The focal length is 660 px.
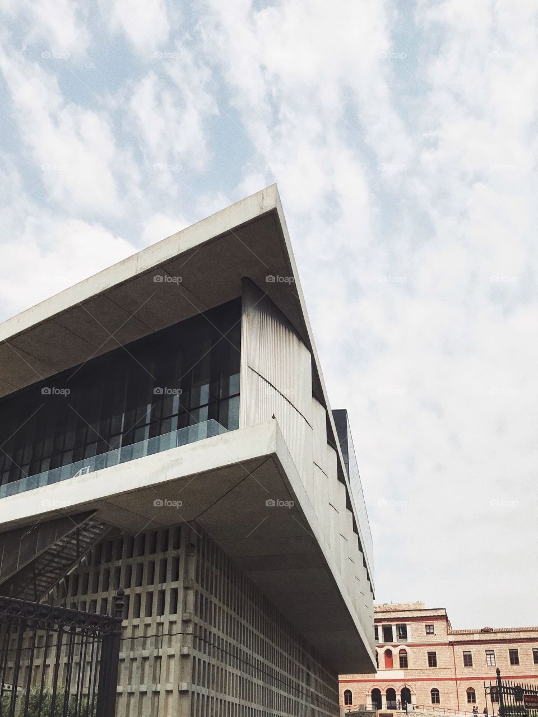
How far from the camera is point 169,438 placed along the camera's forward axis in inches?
555

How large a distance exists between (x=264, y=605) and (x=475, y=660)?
51.5 metres

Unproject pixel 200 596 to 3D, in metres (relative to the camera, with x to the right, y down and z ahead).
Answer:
(-1.52, 5.27, 14.54)

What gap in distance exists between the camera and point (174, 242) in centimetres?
1577

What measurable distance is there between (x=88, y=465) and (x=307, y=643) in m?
18.1

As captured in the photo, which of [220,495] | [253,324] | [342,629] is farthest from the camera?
[342,629]

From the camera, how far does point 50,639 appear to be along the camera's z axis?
1452 cm

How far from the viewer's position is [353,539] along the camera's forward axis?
32.1 meters

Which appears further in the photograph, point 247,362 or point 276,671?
point 276,671

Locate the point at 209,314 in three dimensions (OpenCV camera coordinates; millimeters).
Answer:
(-1611, -1199, 17891)

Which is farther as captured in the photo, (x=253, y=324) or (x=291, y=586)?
(x=291, y=586)

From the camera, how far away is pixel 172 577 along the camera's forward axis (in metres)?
14.4

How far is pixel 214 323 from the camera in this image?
58.2 feet

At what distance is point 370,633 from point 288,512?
84.7 ft

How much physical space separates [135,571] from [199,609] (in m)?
1.73

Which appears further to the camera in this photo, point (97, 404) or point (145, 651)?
point (97, 404)

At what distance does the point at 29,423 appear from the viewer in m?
20.6

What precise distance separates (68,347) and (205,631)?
8.87 m

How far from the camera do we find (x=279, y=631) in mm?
22391

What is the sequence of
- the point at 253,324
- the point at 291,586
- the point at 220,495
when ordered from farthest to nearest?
the point at 291,586, the point at 253,324, the point at 220,495

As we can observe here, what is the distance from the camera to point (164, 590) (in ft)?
47.3

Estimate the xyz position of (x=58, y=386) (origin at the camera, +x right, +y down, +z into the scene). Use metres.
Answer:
(-6.55, 0.86, 20.38)

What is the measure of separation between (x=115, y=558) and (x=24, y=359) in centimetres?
715
